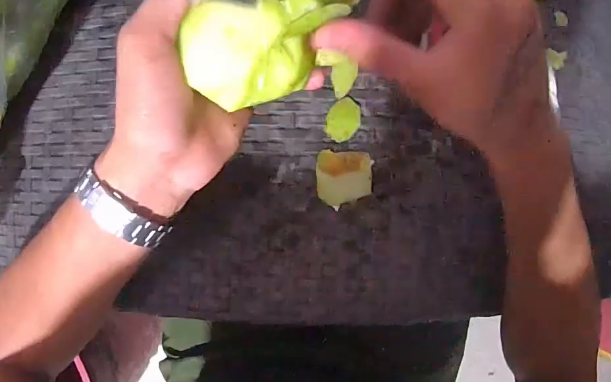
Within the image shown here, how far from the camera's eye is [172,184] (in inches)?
8.65

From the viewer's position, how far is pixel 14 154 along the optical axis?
0.925 feet

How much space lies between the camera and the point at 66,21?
285mm

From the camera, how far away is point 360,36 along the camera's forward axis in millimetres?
184

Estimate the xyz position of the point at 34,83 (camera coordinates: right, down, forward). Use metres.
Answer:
(-0.227, -0.094, 0.282)

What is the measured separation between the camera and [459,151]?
302mm

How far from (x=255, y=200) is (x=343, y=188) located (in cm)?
6.5

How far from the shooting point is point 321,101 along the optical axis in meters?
0.297

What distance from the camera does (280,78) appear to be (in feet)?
0.638

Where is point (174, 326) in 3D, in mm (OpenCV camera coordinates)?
(-159, 173, 473)

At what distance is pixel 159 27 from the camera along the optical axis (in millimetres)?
172

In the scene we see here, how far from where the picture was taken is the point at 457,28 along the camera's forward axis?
18.0cm

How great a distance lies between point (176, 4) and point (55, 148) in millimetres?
187

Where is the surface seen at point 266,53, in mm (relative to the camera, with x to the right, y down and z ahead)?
(-17, -64, 184)
